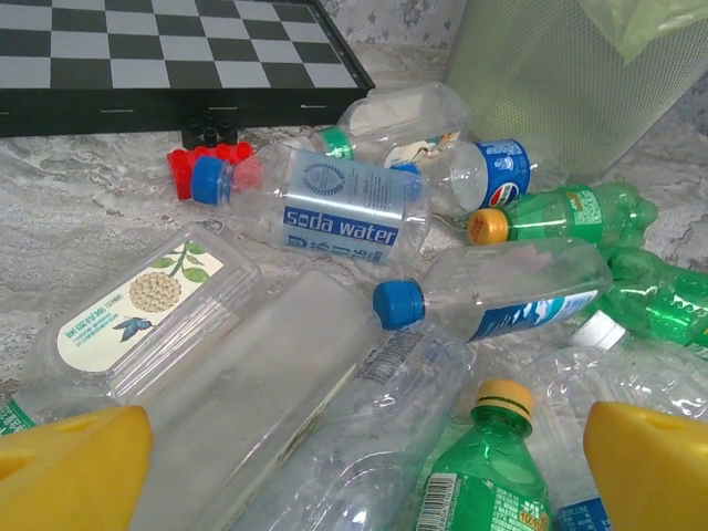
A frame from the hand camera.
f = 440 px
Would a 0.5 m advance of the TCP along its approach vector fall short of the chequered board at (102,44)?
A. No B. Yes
A
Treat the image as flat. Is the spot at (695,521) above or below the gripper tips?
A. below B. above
A
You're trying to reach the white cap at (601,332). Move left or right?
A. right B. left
A
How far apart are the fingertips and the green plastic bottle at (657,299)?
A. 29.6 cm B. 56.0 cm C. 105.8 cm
A
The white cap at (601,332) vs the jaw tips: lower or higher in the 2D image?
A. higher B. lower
A
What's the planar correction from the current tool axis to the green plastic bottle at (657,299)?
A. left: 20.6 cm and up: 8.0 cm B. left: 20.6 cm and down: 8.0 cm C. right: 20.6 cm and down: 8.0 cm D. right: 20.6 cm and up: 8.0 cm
C
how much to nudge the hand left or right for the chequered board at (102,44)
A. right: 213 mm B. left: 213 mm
B
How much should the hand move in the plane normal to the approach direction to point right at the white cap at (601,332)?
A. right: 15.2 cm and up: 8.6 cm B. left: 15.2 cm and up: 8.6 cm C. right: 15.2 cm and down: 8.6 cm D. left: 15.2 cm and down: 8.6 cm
C
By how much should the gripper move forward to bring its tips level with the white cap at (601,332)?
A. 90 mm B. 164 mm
B
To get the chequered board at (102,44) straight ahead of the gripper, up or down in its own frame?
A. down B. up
B
